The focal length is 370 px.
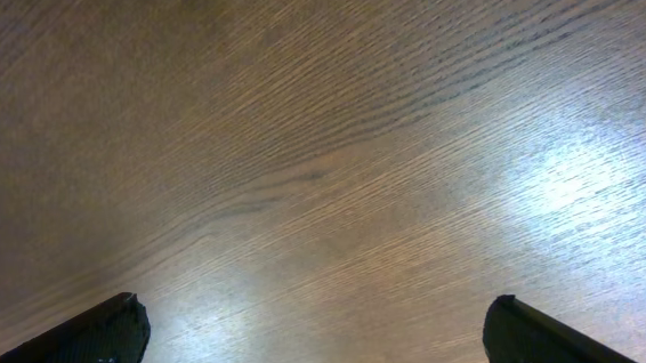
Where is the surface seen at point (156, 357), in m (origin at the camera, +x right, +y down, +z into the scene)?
(-0.162, 0.172, 0.357)

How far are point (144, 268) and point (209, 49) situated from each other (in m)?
0.19

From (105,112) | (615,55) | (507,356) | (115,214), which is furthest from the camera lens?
(115,214)

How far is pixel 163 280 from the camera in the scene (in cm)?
30.9

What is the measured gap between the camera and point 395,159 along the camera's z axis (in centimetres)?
24.1

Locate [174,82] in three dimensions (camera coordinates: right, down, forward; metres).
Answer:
(-0.094, -0.063, 0.231)

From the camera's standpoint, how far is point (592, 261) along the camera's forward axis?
0.860 feet

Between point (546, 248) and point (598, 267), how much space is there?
0.136 feet

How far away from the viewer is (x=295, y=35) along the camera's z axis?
212mm

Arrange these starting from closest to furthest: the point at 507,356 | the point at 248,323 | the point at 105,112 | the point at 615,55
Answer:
the point at 507,356 < the point at 615,55 < the point at 105,112 < the point at 248,323

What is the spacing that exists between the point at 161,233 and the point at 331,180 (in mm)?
143

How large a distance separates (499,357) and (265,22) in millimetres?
195

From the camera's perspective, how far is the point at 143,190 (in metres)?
0.27

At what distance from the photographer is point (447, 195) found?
9.80 inches

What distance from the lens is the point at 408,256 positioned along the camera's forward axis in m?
0.27

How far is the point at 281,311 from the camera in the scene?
312 millimetres

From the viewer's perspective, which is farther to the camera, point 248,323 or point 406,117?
point 248,323

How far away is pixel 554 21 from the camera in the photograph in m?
0.20

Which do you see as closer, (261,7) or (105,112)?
(261,7)

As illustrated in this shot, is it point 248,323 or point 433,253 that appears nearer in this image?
point 433,253

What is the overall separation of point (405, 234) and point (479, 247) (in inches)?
2.10

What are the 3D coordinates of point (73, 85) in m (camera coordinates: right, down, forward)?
(-0.164, -0.064, 0.238)

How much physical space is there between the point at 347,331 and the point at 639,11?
0.937 feet
